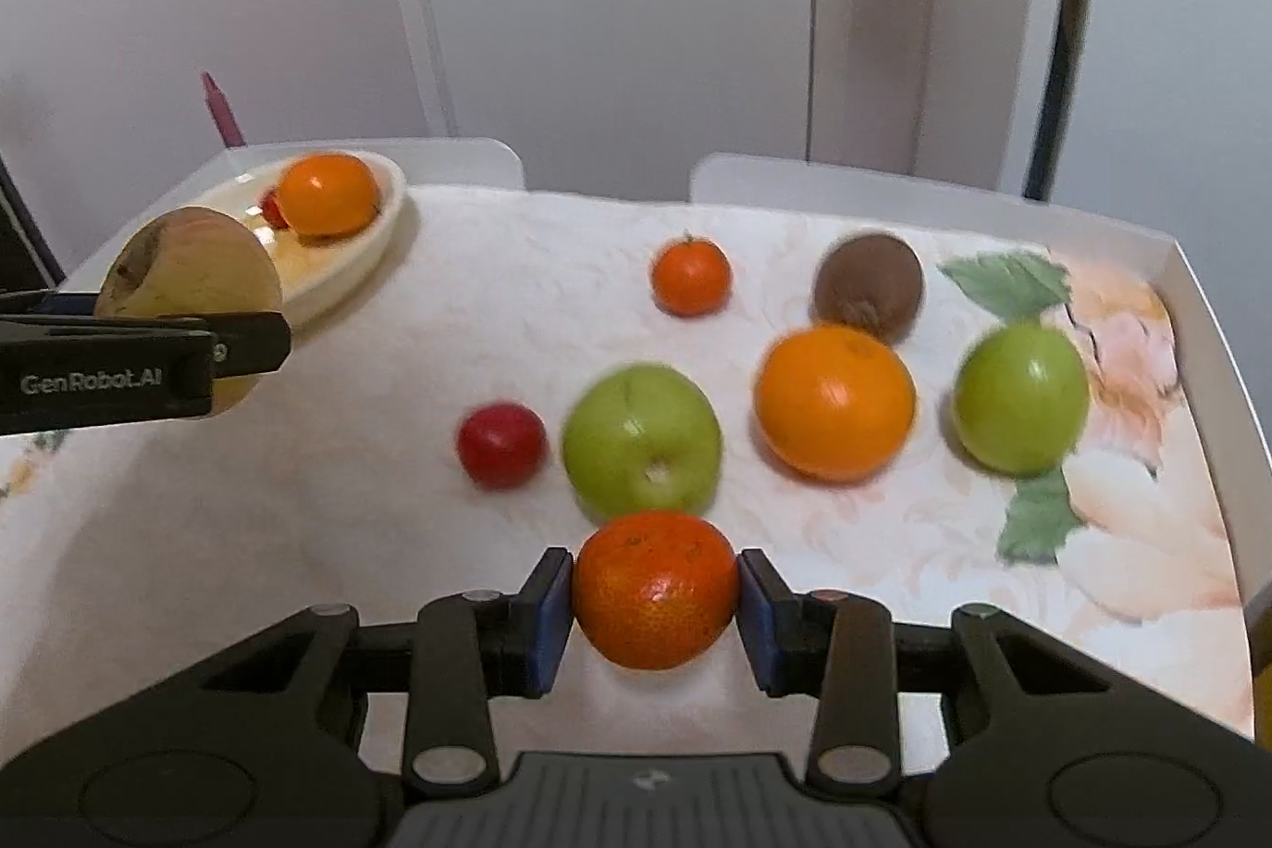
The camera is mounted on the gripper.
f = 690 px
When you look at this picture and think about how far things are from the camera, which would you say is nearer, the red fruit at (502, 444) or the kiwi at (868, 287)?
the red fruit
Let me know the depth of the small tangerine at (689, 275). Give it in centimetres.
29.7 cm
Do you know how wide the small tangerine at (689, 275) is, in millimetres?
37 mm
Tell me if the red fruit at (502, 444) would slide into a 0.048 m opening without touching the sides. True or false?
true
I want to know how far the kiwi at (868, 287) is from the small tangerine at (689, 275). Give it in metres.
0.077 m
